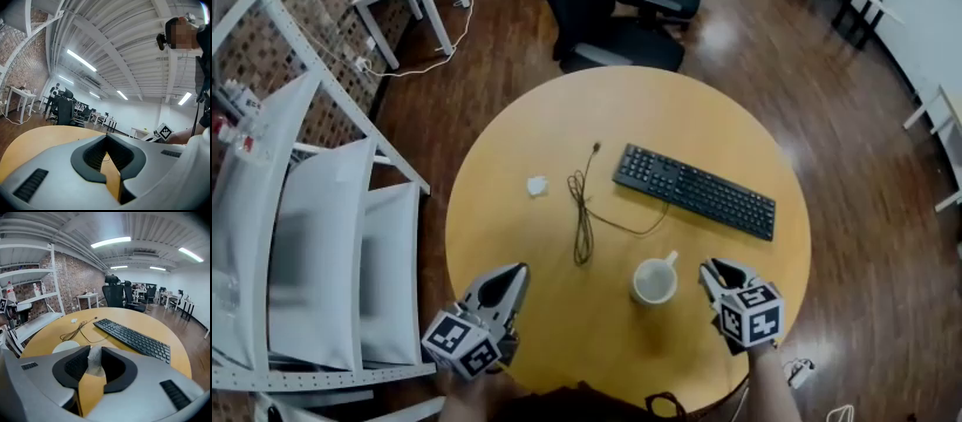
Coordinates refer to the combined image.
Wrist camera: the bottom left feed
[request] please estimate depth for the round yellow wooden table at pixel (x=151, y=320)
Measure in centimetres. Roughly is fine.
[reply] 44 centimetres from the camera.
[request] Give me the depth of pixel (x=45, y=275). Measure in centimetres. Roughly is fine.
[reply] About 70 centimetres from the camera.
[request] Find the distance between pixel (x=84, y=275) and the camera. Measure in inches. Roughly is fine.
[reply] I'd estimate 95 inches.
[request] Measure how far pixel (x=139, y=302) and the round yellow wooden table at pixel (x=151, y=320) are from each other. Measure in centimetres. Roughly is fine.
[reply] It's about 108 centimetres.
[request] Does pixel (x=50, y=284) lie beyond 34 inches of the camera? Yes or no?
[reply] yes
